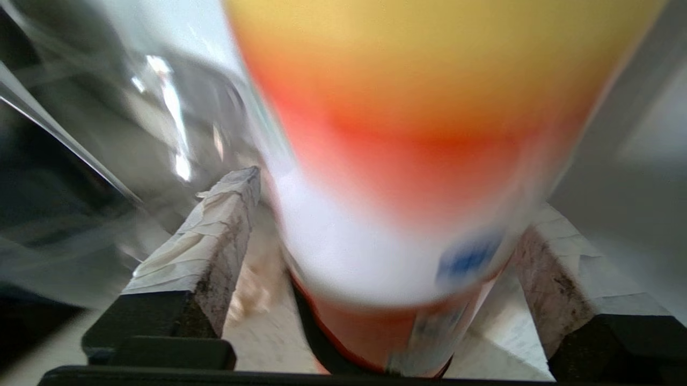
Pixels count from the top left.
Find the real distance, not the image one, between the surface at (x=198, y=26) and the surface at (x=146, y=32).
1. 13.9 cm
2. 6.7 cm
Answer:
2.
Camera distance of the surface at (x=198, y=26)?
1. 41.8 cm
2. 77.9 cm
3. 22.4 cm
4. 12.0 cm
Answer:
3.
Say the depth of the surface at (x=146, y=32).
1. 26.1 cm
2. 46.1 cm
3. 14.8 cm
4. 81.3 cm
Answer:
1.
